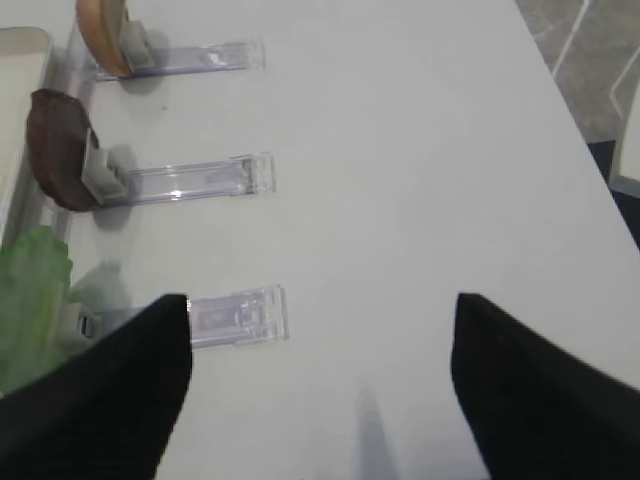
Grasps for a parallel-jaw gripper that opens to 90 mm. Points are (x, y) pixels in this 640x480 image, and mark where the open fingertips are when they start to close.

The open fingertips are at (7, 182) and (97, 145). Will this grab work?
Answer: Yes

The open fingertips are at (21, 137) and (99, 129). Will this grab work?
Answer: Yes

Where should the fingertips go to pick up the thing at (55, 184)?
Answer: [[10, 155], [102, 144]]

